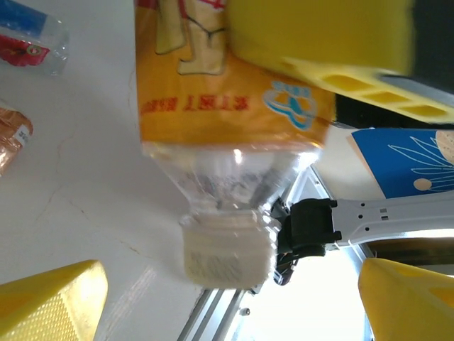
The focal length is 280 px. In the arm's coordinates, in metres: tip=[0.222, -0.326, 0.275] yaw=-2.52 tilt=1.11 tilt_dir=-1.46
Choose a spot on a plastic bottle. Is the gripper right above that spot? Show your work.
Plastic bottle: at (33, 38)
Spot straight below the gripper: (38, 293)
Gap right in the picture ≈ -0.075 m
Gap up in the picture ≈ 0.230 m
Picture right, in the arm's axes = (cos(yaw), sin(yaw)) = (cos(-2.52), sin(-2.52)) = (-0.813, -0.582)
Picture up, in the arm's axes = (-sin(yaw), cos(yaw)) = (0.582, -0.813)
Move = gap right × picture right + gap up × picture up = -0.075 × (-0.813, -0.582) + 0.230 × (0.582, -0.813) = (0.195, -0.143) m
New position = tip + move = (0.222, -0.326) + (0.195, -0.143) = (0.417, -0.469) m
Distance to move = √(0.195² + (-0.143)²) = 0.242 m
Lined up (within 0.02 m)? 0.242 ≥ 0.02, so no
